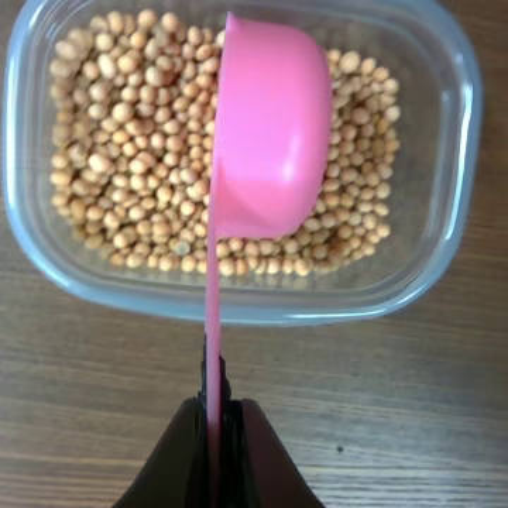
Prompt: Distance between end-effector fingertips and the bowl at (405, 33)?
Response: Around 0.145 m.

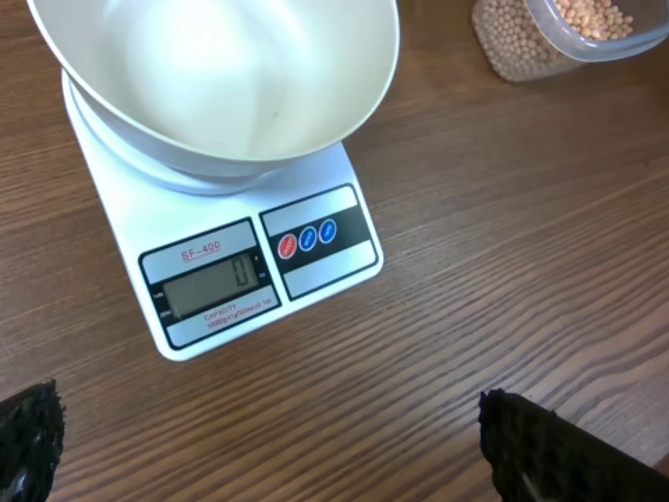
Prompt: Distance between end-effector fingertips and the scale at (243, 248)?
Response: Around 0.171 m.

